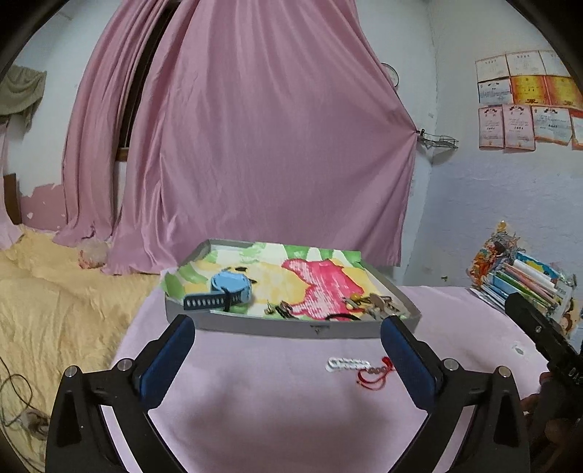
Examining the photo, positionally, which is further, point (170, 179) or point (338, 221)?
point (338, 221)

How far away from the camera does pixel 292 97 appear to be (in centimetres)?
91.8

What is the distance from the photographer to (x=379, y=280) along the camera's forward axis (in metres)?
0.40

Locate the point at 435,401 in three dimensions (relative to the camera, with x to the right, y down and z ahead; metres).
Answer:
(0.049, 0.050, 0.050)

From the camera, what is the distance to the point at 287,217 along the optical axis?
107.8 centimetres

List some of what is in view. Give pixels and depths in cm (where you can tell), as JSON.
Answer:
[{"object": "pink curtain", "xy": [262, 146], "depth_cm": 96.3}, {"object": "red cord bracelet", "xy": [375, 375]}, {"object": "white chain bracelet", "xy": [348, 364]}, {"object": "blue watch", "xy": [228, 289]}, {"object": "yellow bedspread", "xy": [55, 291]}, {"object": "grey tray", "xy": [292, 326], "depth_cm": 23.7}]

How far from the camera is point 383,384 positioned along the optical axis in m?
0.19

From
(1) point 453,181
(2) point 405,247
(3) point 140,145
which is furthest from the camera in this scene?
(2) point 405,247

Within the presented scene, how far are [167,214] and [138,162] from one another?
1.041 ft

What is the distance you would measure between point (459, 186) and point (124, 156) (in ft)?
6.45

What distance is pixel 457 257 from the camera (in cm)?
101.2

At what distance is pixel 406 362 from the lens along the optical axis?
7.5 cm

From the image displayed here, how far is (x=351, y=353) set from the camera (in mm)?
235

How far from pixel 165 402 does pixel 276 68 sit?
129.4 cm

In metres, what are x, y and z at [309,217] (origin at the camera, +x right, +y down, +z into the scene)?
(0.103, -0.180, 1.101)

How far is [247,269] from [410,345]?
0.35 metres

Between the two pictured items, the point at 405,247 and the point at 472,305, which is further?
the point at 405,247

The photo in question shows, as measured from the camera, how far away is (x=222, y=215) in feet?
3.21
